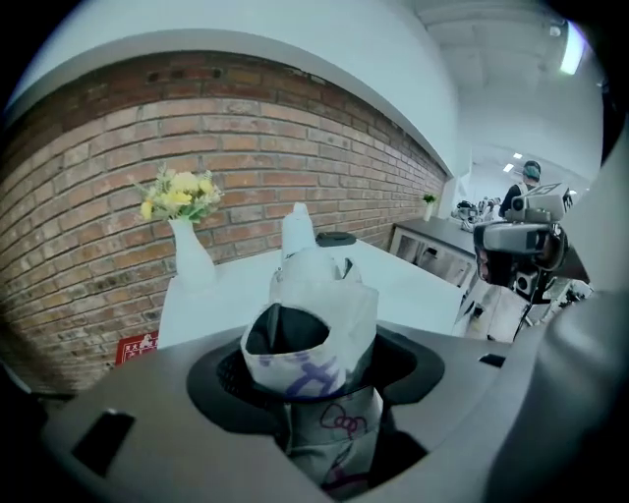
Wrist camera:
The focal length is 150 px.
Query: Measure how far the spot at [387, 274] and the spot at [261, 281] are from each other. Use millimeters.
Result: 393 mm
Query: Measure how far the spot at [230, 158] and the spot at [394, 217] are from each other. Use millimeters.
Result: 1131 mm
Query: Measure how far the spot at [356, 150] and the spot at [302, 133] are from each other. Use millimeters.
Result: 300 mm
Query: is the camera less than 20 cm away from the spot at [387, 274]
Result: No
